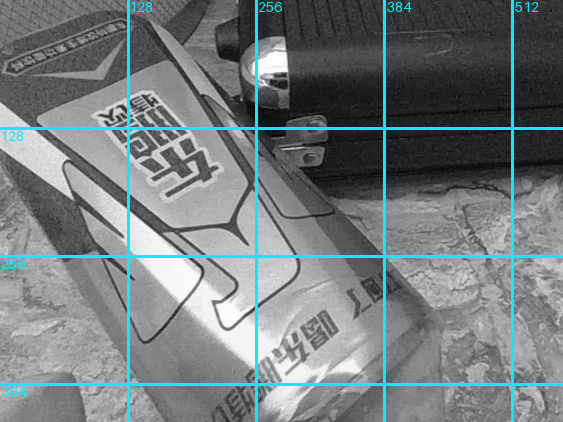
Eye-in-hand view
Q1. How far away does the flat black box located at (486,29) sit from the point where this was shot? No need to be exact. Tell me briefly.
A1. About 6in.

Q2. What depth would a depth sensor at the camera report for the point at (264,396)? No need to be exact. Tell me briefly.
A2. The camera is 4in from the point at (264,396).

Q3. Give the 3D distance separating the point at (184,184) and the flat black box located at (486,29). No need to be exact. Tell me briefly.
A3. Close to 4in.

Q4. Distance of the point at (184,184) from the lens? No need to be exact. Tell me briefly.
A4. The depth is 5in.

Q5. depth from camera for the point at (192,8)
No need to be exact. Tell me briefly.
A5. The point at (192,8) sits about 10in away.

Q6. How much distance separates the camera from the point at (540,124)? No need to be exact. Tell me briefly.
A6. Around 7in.

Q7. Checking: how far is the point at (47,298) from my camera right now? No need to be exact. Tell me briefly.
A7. About 7in.

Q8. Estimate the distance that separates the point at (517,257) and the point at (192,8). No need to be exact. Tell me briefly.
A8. 8in

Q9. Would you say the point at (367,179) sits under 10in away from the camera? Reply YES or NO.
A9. YES

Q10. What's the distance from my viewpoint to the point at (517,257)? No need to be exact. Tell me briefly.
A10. About 7in.

